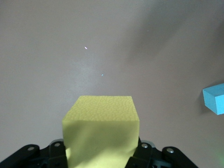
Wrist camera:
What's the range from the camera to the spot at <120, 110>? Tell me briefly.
I'd say 0.12 m.

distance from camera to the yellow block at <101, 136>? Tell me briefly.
It's 0.11 m away.

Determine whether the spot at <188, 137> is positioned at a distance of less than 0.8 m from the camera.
Yes

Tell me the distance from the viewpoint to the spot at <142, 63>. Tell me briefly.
Roughly 0.39 m from the viewpoint.

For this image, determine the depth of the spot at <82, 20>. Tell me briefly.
I'd estimate 0.36 m.

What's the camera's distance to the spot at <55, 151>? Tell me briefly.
Looks like 0.10 m.

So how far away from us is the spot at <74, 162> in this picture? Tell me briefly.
About 0.11 m from the camera.

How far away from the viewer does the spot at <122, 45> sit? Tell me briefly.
About 0.38 m.

